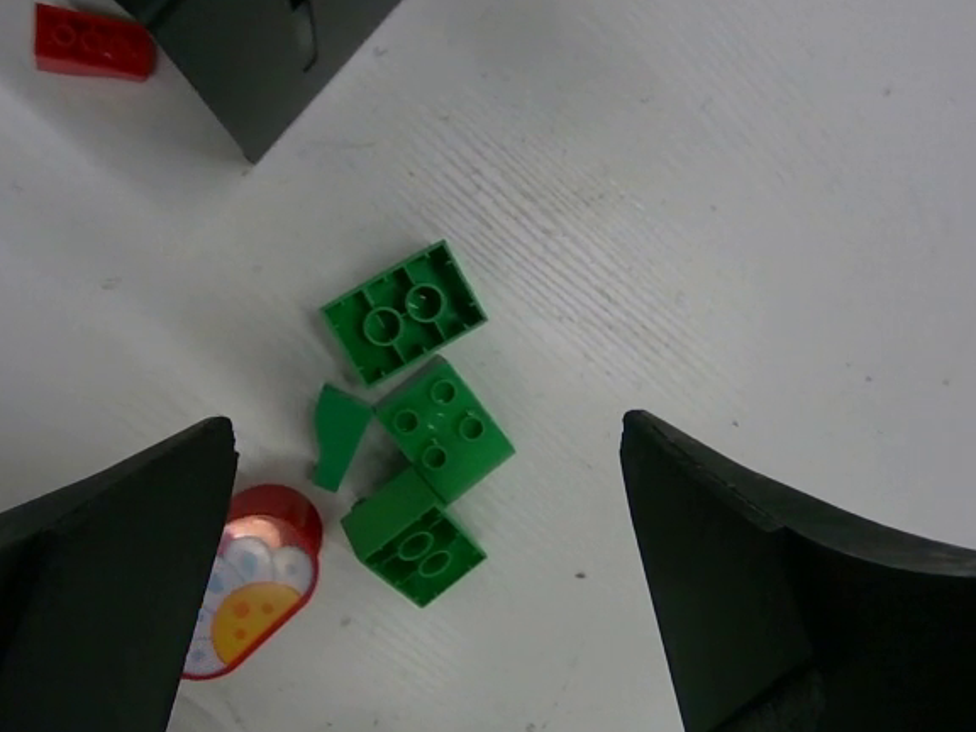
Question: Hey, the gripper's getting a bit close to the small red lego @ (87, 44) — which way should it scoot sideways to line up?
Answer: Left

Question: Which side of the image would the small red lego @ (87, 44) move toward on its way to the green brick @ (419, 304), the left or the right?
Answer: Right

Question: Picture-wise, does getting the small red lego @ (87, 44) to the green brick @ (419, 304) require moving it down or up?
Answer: Down

